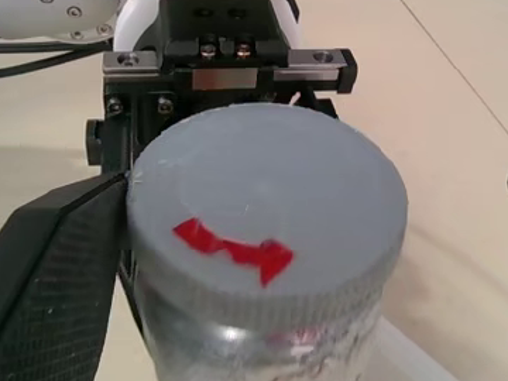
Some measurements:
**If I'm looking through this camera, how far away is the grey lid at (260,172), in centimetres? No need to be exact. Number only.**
10

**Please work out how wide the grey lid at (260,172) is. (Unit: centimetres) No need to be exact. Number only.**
5

